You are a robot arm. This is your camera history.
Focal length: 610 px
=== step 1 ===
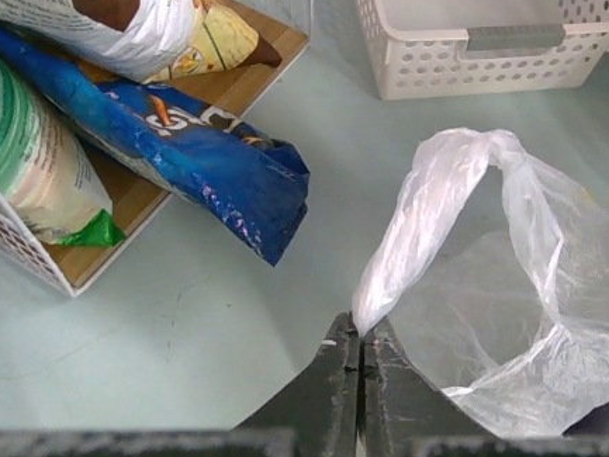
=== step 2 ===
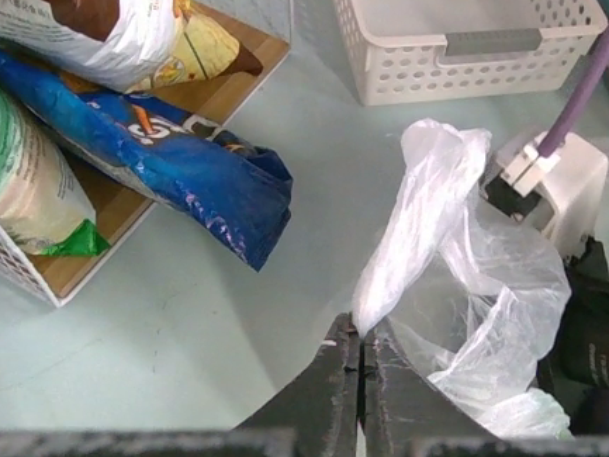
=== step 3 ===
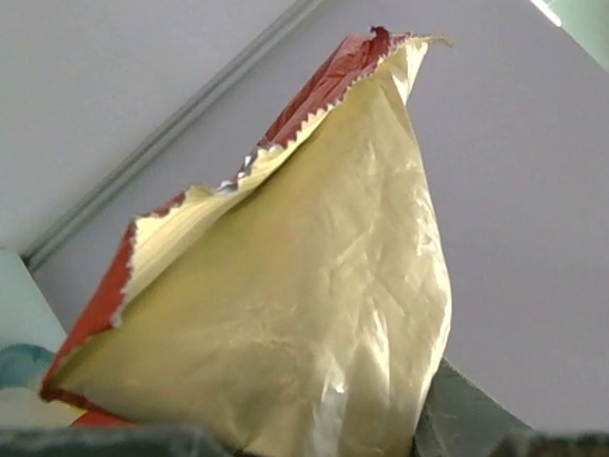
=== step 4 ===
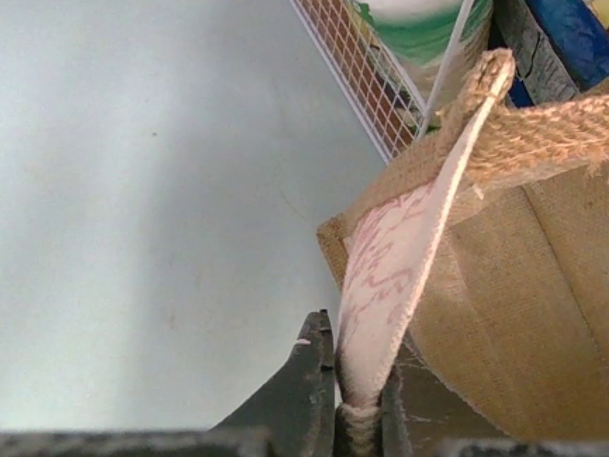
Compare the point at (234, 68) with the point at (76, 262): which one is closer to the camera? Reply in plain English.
Weighing the point at (234, 68) against the point at (76, 262) for camera distance, the nearer is the point at (76, 262).
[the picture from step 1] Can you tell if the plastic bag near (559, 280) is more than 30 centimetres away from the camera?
nope
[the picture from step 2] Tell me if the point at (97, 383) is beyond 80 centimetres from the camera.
nope
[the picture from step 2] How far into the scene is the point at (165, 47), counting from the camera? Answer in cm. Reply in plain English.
In camera coordinates, the point at (165, 47) has a depth of 43.3 centimetres.
